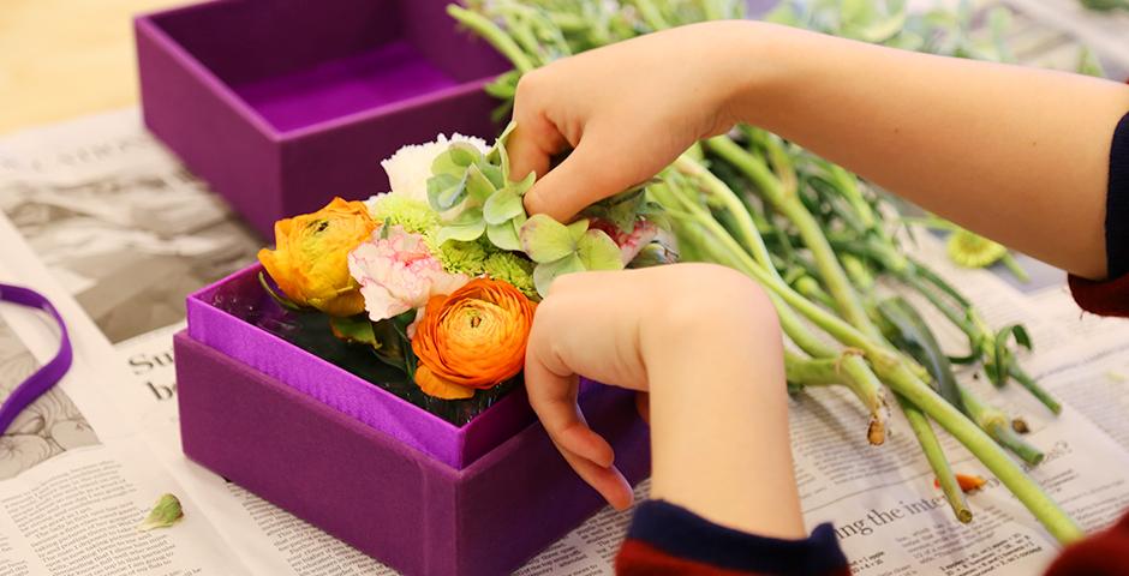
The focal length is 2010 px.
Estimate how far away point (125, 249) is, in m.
1.108
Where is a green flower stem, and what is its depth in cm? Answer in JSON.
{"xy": [898, 379], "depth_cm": 97.4}
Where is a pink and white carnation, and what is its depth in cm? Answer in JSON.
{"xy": [399, 274], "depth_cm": 85.4}
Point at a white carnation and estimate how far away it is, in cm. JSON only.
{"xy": [419, 165], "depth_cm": 89.7}
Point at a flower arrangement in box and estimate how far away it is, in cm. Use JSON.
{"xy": [438, 274], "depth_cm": 86.3}
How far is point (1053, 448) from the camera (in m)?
1.009
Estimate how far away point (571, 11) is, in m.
1.245
